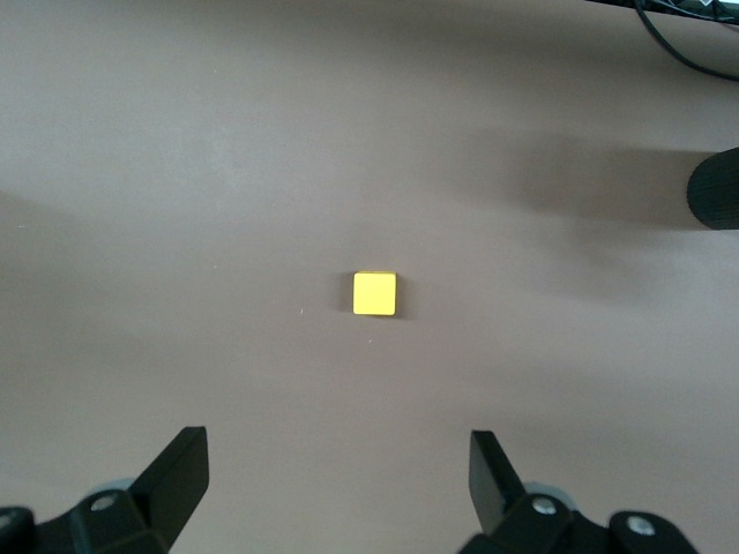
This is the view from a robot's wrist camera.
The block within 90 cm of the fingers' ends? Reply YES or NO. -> YES
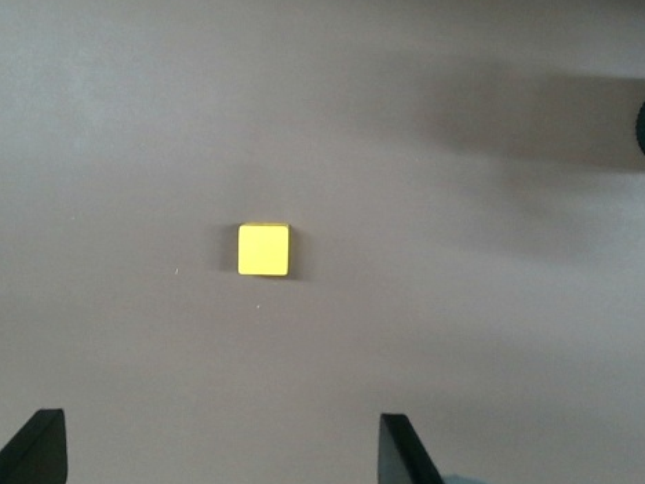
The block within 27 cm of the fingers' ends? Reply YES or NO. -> NO
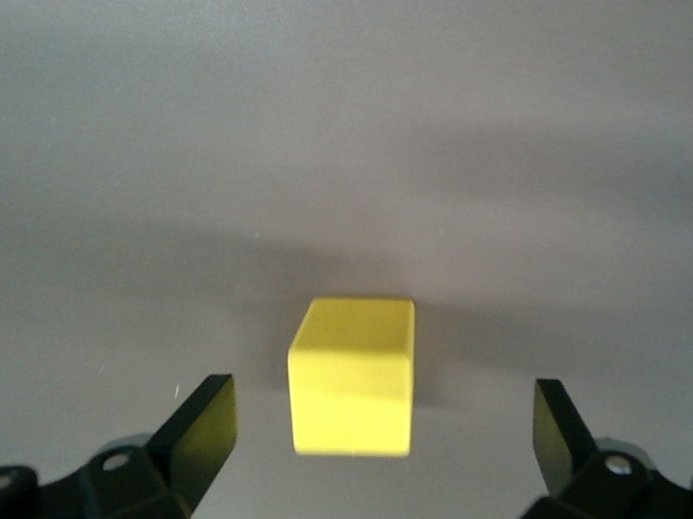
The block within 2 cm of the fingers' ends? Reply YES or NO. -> NO
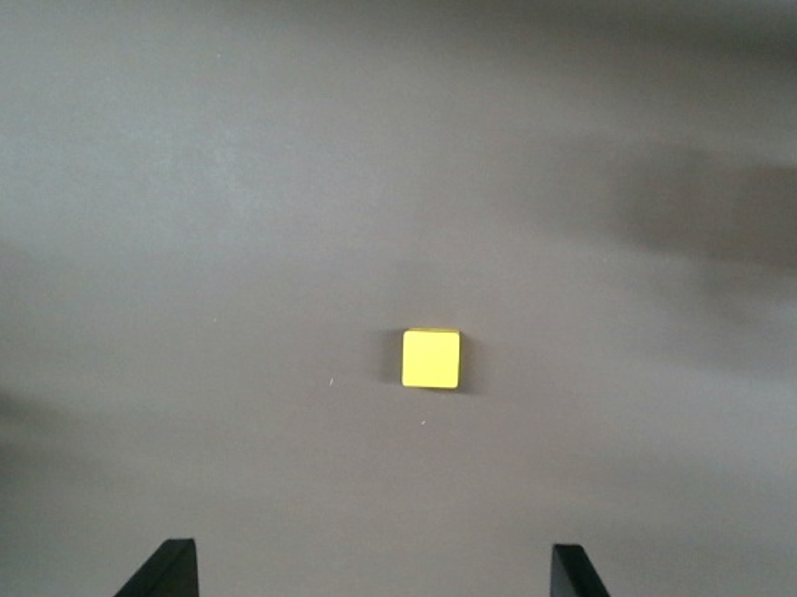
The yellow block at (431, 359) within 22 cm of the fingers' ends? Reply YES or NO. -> NO
